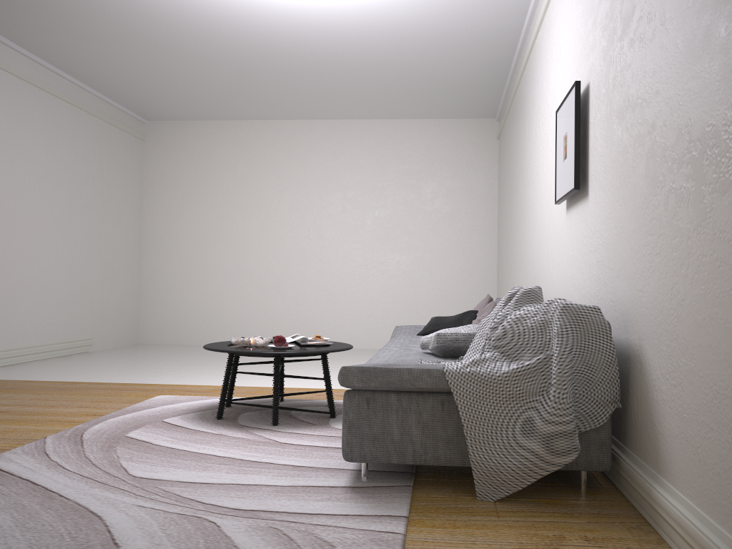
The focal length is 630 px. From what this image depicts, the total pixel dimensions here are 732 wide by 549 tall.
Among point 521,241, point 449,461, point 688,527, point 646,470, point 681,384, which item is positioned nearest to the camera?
point 688,527

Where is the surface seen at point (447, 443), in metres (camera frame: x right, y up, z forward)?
(0.22, -0.67, 2.53)

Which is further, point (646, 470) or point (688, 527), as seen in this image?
point (646, 470)

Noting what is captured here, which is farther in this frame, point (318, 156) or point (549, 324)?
point (318, 156)

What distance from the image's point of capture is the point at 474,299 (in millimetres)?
8708

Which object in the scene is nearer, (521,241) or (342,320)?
(521,241)

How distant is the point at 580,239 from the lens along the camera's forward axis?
3.46m

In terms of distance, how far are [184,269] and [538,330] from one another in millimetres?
7420

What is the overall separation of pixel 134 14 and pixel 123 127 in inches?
126

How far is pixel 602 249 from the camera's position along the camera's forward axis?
117 inches

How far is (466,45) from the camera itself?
20.2 feet

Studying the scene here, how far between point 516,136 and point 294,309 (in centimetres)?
401

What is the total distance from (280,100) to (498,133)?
2892 millimetres

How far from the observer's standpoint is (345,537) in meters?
2.02

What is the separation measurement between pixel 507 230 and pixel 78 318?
519 centimetres

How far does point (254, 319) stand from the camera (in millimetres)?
8951

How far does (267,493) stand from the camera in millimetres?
2440

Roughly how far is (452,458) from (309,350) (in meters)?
1.42

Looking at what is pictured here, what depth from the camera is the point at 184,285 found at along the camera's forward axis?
9.04 m

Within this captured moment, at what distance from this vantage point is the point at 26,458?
288 centimetres

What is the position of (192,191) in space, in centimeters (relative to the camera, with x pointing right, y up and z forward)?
(-285, 119, 907)

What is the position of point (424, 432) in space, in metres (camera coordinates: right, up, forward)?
(0.14, -0.63, 2.54)

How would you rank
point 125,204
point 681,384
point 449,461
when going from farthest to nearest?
1. point 125,204
2. point 449,461
3. point 681,384
